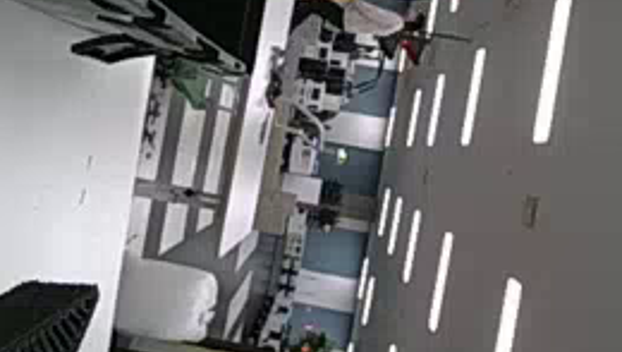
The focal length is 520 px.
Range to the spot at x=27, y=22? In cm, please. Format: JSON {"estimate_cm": 38}
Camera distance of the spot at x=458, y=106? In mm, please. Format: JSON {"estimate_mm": 7600}
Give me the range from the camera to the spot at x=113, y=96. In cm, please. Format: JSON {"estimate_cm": 55}
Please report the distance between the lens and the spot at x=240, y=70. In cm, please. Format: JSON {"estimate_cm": 49}
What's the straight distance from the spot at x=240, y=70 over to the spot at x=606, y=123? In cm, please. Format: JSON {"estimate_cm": 356}
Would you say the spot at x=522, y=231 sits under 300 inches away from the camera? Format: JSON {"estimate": true}
